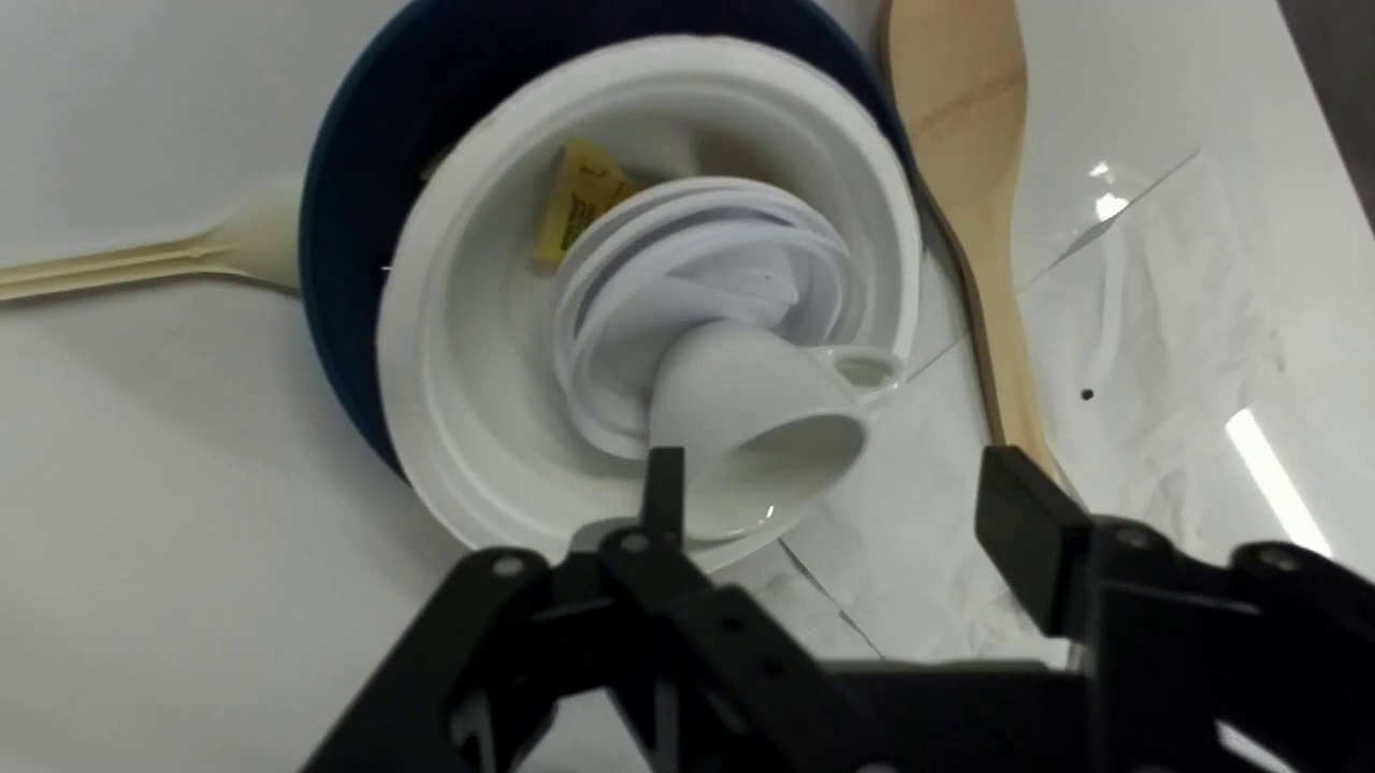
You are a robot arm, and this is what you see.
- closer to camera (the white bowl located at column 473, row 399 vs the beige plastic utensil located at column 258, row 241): The white bowl
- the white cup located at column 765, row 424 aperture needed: 61 mm
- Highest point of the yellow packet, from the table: 71 mm
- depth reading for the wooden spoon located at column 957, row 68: 280 mm
